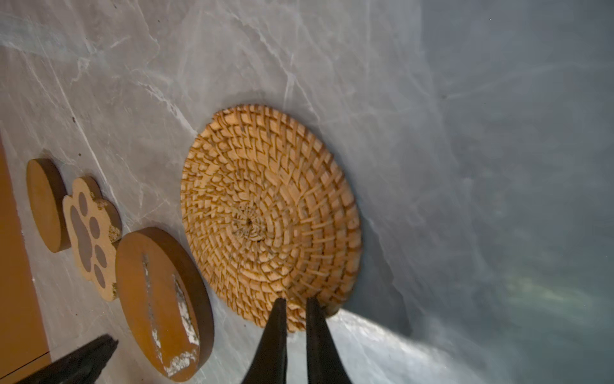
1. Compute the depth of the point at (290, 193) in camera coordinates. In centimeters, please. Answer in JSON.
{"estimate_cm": 9.6}
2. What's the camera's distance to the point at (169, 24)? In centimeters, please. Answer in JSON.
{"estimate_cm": 12.4}
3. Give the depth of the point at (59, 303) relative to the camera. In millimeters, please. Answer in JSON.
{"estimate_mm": 344}
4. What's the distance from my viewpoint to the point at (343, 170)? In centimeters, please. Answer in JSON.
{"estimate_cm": 8.8}
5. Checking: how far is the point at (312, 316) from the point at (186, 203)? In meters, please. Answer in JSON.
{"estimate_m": 0.096}
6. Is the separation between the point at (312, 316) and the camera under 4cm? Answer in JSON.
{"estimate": false}
